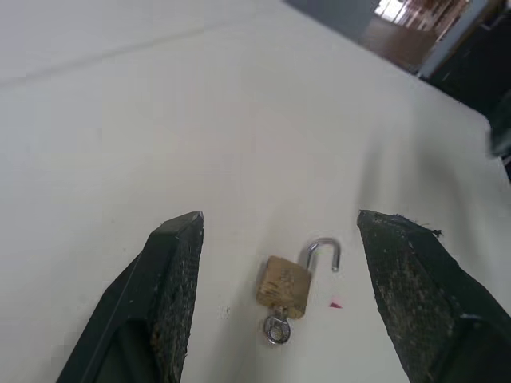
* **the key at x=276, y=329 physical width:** 0.012 m.
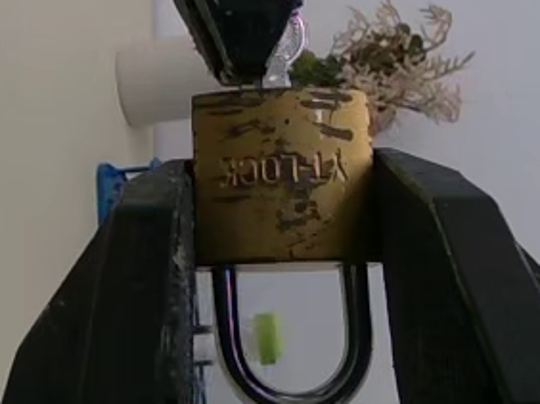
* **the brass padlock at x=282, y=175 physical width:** 0.023 m.
